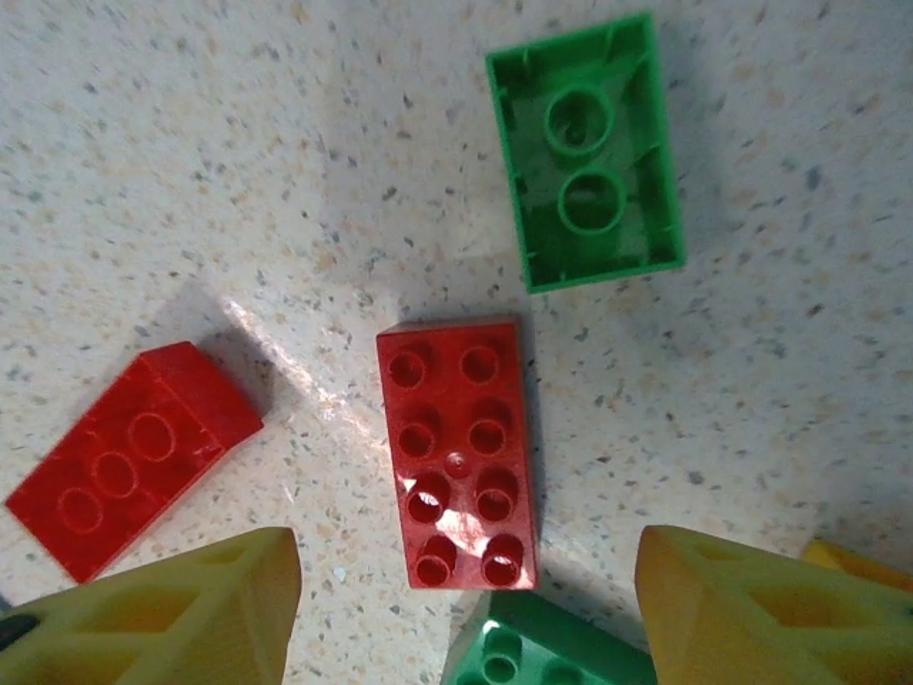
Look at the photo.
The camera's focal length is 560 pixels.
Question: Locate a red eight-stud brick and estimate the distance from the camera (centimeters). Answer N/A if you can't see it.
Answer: <457, 454>, 12.9 cm

